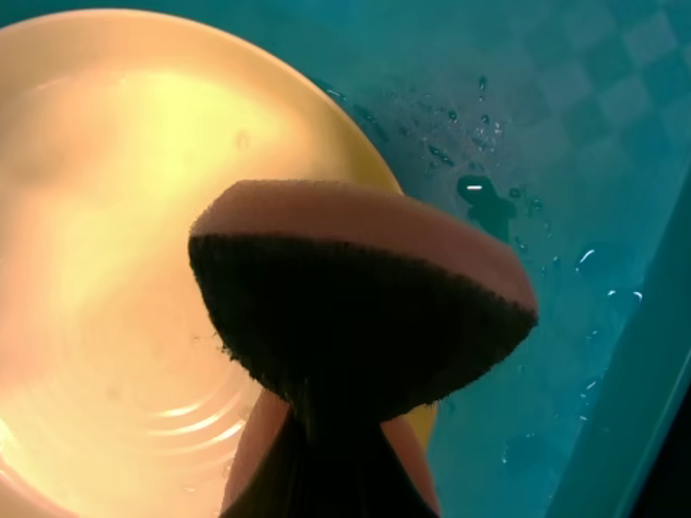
Is a turquoise tray visible? Yes.
Quick one: the dark sponge at [362, 311] nearer the lens than the spot at pixel [626, 399]? Yes.
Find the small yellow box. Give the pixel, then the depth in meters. Small yellow box not visible.
From where this photo was taken, how far away is the spot at pixel [203, 428], in meters? Digits only. 0.16
How far would I have to move to get from the spot at pixel [527, 76] to the spot at pixel [167, 82] in a straight line, in meters? Digits only. 0.11
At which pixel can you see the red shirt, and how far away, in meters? No red shirt in this image.
